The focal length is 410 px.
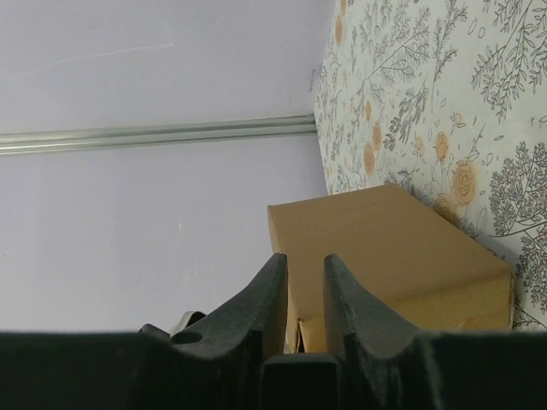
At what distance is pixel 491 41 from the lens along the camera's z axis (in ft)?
0.72

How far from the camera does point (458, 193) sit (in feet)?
0.88

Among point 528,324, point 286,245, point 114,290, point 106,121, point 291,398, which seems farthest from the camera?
point 106,121

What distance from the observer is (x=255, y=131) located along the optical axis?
85.2cm

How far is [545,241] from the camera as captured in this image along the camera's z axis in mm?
190

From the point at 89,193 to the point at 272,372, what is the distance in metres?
0.81

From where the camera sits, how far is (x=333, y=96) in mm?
606

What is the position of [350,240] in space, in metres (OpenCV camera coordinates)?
(0.053, 0.024, 0.272)

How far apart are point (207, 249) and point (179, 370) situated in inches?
29.46

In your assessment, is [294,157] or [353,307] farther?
[294,157]

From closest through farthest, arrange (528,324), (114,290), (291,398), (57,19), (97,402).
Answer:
(97,402), (291,398), (528,324), (57,19), (114,290)

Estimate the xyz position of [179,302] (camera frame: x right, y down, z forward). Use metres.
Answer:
(-0.166, 0.174, 0.737)

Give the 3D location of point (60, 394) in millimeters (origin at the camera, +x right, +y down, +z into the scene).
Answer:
(-16, 14, 32)

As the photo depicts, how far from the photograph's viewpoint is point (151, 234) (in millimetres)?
782

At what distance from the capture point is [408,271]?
221mm

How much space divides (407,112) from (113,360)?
35.0 cm

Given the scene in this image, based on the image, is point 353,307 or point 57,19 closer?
point 353,307

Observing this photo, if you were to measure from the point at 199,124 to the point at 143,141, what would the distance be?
11.6cm

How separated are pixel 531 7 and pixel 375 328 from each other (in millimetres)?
194

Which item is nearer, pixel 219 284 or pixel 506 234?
pixel 506 234

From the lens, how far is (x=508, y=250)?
22.0 cm

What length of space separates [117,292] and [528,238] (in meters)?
0.69

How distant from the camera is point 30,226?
2.568ft
